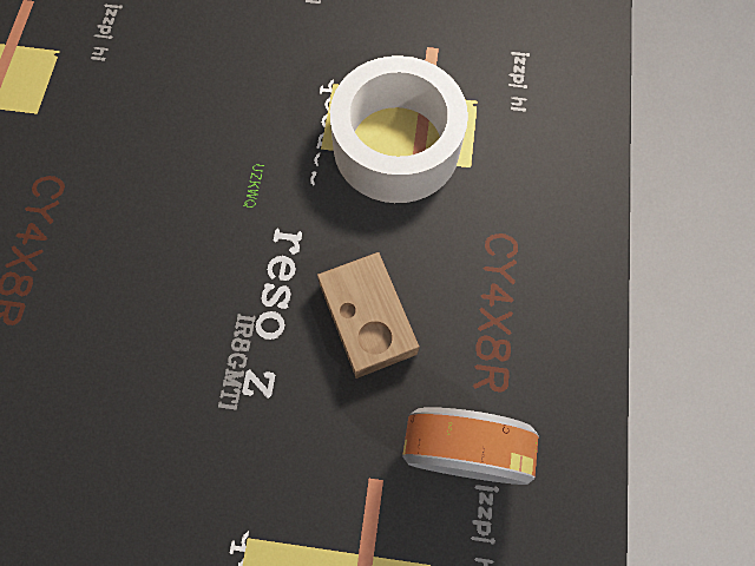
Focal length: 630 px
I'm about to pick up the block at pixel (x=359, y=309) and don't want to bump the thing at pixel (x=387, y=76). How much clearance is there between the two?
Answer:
54 mm
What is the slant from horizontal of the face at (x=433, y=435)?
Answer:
40°
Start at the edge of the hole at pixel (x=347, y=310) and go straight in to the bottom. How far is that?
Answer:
7 mm
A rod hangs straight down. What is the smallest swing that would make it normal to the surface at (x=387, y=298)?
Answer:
0°
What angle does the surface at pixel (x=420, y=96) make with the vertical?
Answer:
0°
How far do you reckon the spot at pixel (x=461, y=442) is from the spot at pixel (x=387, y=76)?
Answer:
293 mm
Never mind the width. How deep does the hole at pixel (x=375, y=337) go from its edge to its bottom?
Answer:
8 mm
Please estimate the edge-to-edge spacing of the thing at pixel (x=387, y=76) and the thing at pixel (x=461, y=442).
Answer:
173 mm
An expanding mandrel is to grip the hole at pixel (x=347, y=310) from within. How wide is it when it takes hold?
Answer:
12 mm
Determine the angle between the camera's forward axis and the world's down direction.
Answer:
19°
